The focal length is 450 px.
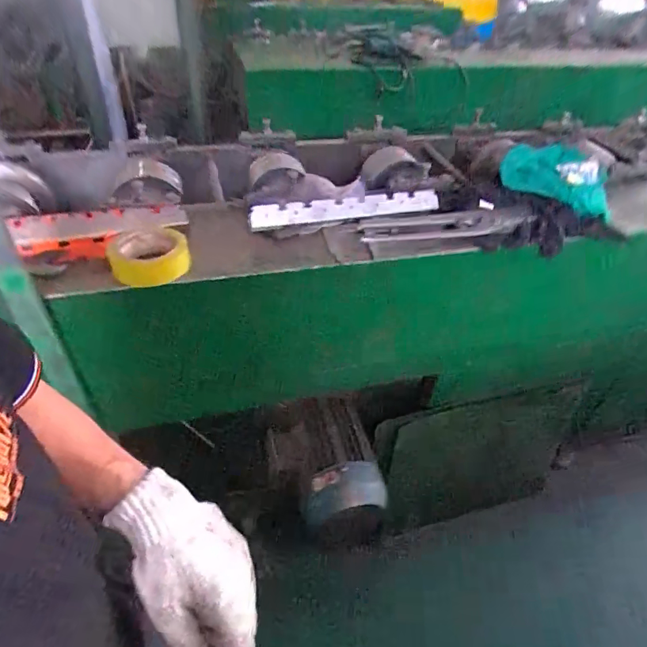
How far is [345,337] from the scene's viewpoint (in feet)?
2.841

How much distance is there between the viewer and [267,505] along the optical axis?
103.2 cm

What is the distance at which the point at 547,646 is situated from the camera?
1.600 m

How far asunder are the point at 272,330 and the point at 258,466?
0.367m

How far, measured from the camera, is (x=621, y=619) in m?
1.525

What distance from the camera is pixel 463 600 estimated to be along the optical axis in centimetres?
181.6

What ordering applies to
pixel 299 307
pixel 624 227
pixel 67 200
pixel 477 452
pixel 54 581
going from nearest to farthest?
pixel 54 581, pixel 299 307, pixel 67 200, pixel 624 227, pixel 477 452

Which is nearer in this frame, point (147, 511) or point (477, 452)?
point (147, 511)

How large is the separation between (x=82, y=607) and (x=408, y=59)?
2285 mm

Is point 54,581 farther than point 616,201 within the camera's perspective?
No

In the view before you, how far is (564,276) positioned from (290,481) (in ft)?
2.440

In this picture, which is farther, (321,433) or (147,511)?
(321,433)

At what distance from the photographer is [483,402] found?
1.120 meters

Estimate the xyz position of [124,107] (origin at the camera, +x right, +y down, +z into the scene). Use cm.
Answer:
(-61.6, -67.0, 137.9)

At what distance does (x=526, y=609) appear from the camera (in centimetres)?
171.6

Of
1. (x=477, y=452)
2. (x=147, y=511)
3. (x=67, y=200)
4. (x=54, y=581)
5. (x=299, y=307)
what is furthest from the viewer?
(x=477, y=452)

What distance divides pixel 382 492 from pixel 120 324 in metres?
0.649

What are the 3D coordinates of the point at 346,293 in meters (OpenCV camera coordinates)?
(0.040, -0.053, 0.788)

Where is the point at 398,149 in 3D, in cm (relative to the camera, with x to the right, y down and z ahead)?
(17.5, -40.3, 103.5)

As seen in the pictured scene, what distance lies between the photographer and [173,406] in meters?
0.904

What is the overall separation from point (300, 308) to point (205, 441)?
0.385 metres

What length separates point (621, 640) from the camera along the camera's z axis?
1488 mm

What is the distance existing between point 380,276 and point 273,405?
1.251ft
